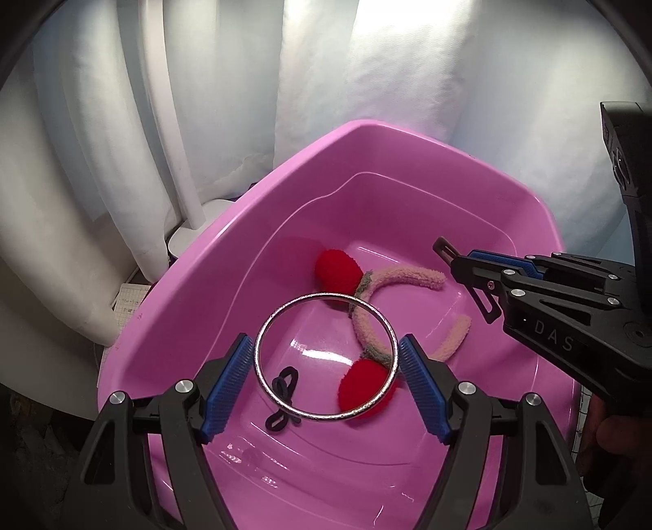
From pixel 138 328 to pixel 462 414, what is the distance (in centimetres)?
14.0

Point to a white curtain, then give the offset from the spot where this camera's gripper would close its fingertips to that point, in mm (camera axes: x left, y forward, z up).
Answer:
(408, 102), offset (-87, 82, 216)

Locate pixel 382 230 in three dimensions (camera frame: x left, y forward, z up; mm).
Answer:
(-78, 344, 60)

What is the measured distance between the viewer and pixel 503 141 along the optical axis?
0.229 meters

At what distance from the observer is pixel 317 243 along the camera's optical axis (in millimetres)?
272

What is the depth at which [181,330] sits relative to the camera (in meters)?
0.122

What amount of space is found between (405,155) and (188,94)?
0.276 meters

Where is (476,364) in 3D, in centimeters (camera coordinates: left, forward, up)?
(-16.5, 22.7, -10.1)

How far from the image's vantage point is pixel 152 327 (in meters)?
0.100

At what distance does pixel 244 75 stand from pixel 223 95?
53mm

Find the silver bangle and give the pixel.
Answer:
(326,359)

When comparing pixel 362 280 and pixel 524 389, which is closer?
pixel 524 389

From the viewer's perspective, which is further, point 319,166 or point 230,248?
point 319,166

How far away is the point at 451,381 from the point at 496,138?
31.6 cm

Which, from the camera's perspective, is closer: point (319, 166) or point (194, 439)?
point (194, 439)

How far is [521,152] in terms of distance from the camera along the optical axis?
0.216 m

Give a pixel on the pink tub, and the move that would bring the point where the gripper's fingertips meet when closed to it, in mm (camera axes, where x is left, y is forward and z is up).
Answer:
(204, 285), offset (70, 1, 27)

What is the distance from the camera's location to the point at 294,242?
222 mm

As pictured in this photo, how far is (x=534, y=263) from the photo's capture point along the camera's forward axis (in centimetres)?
11.5

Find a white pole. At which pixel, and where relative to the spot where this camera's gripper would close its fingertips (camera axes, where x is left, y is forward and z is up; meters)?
(167,122), offset (0.191, 0.085, 0.214)

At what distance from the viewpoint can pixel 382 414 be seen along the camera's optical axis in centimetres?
24.1
